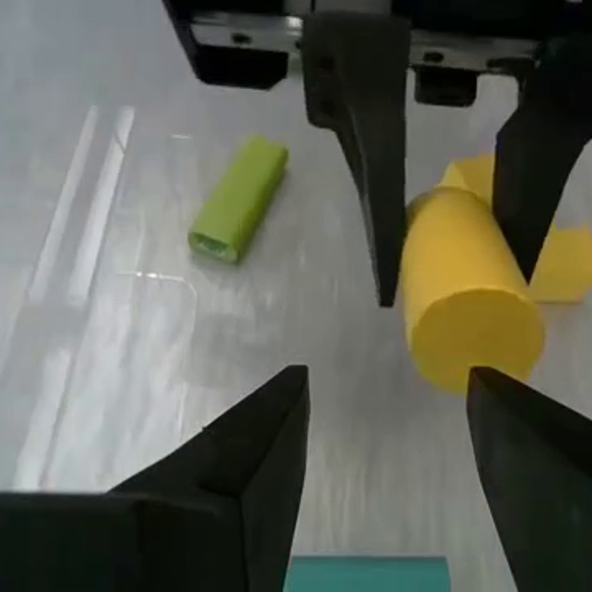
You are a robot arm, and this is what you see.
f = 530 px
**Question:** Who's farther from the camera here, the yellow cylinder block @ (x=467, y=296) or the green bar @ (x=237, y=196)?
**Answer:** green bar

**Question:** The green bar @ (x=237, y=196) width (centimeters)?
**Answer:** 2.8

